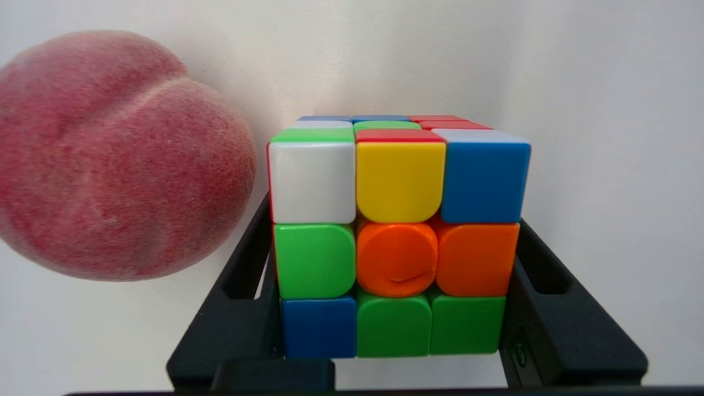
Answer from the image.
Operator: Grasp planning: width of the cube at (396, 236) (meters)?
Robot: 0.020m
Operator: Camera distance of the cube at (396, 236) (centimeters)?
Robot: 8.4cm
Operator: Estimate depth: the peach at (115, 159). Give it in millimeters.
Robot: 81mm
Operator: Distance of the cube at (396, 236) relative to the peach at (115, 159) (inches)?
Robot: 2.7in
